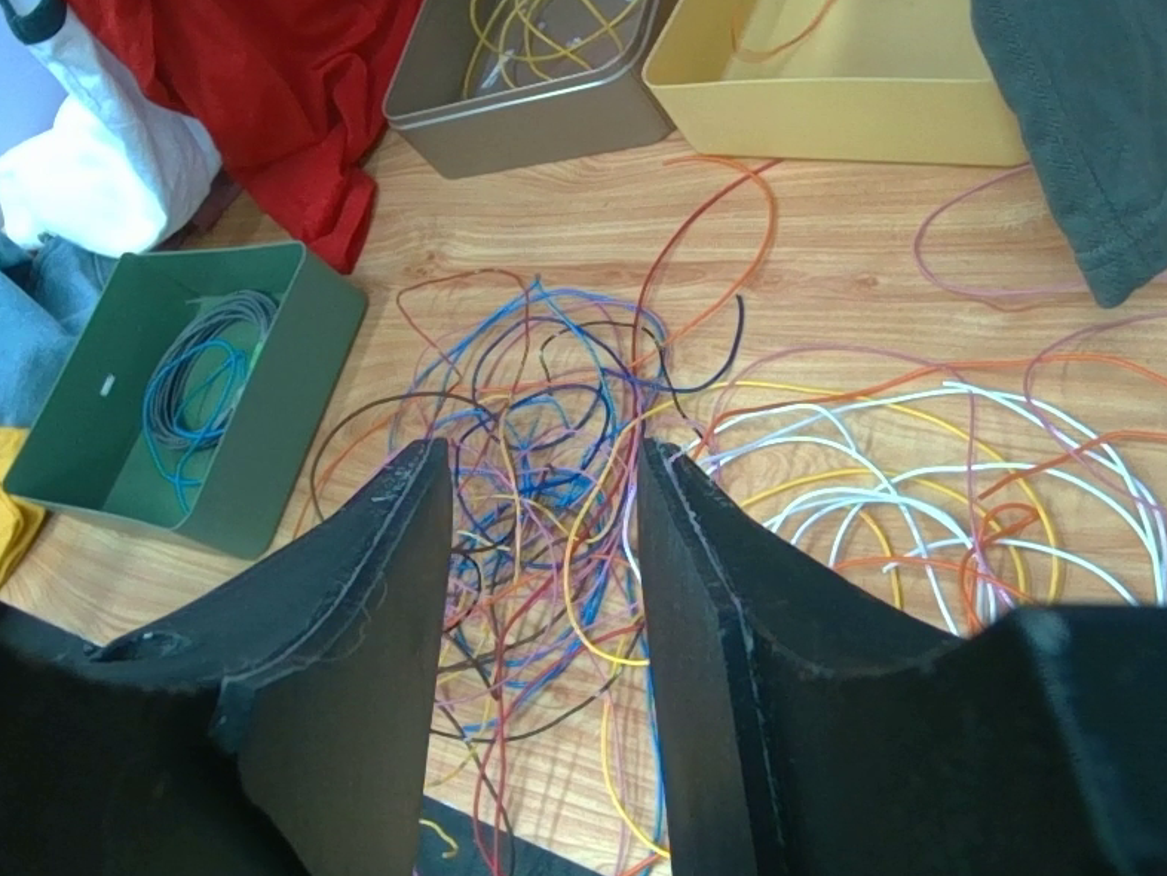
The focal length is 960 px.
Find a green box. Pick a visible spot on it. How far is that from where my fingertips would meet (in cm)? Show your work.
Where the fingertips would meet: pixel (537, 468), depth: about 14.9 cm
Green box: pixel (82, 469), depth: about 65.0 cm
Forward = object depth - fingertip depth = 65.0 - 14.9 = 50.1 cm
Right of the fingertips: about -31.3 cm
Down from the fingertips: about 6.0 cm
Distance = sqrt(forward^2 + right^2 + down^2) = sqrt(50.1^2 + (-31.3)^2 + 6.0^2) = 59.4 cm
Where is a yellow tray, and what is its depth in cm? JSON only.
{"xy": [873, 91], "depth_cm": 39.7}
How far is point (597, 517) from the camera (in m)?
0.43
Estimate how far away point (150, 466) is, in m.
0.65
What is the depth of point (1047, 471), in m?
0.34
